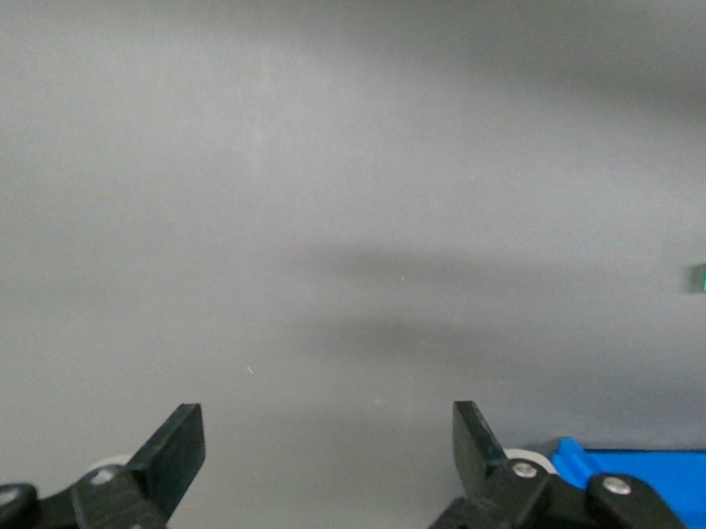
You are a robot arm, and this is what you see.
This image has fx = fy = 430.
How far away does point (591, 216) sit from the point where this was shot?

48.5 centimeters

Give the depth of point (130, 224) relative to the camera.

46.2 centimeters

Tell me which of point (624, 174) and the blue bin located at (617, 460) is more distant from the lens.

the blue bin located at (617, 460)

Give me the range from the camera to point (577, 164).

47.0 centimeters

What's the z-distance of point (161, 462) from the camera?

11.9 centimeters

